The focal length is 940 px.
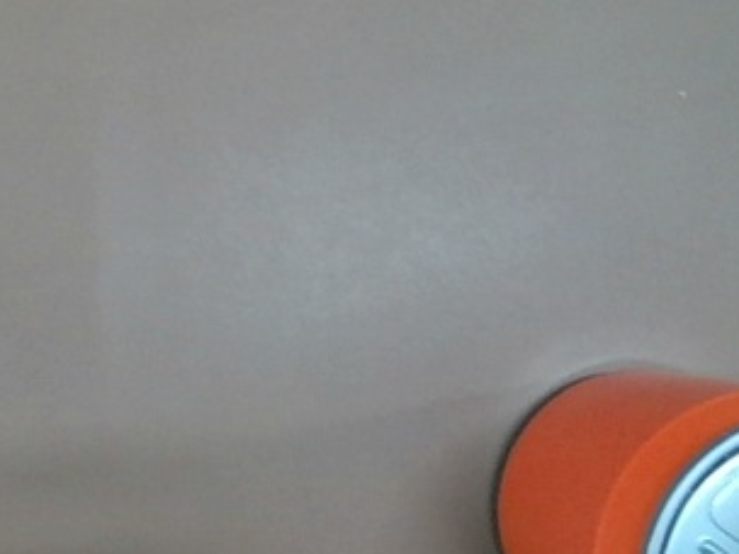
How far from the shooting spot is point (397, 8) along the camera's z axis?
0.650 m

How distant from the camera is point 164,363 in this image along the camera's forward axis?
2.016 feet

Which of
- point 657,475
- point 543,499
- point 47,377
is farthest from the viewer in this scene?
point 47,377

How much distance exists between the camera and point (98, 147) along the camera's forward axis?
2.018 feet

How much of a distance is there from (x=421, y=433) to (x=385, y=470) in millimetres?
35

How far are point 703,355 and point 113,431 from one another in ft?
1.310

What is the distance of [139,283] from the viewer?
615 mm

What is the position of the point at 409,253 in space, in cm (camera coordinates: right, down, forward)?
(2.5, -1.4, 64.3)

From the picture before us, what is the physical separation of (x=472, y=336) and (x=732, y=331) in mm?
175

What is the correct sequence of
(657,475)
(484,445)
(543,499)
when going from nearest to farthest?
(657,475), (543,499), (484,445)

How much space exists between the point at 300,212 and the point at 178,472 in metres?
0.191

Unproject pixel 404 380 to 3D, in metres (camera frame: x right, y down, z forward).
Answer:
(0.022, 0.070, 0.639)

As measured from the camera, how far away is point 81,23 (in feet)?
2.026

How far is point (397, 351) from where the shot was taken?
63.9 cm

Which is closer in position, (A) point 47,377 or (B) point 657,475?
(B) point 657,475

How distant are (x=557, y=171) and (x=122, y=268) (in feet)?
0.968

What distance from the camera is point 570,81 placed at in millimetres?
665

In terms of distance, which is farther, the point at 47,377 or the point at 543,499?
the point at 47,377

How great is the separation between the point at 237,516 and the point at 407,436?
0.415ft

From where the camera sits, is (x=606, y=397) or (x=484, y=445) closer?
(x=606, y=397)

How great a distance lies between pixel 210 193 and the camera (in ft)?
2.051

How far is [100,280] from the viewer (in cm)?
61.1

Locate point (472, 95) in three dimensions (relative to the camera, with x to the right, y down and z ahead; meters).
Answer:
(0.065, -0.117, 0.655)
